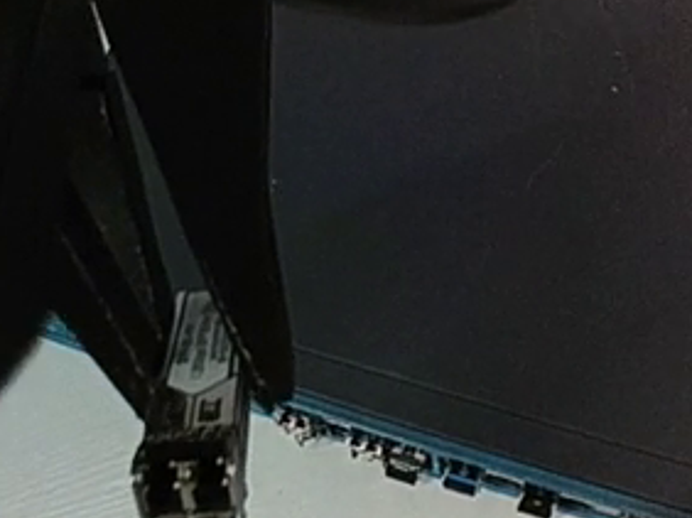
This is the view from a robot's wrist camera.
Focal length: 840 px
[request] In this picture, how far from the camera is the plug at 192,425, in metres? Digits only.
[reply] 0.110
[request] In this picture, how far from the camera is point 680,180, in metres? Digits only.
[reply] 0.326
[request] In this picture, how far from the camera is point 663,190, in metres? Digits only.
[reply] 0.325
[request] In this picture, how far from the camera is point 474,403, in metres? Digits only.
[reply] 0.293
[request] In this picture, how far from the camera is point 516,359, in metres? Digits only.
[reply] 0.300
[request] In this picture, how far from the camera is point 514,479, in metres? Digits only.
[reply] 0.283
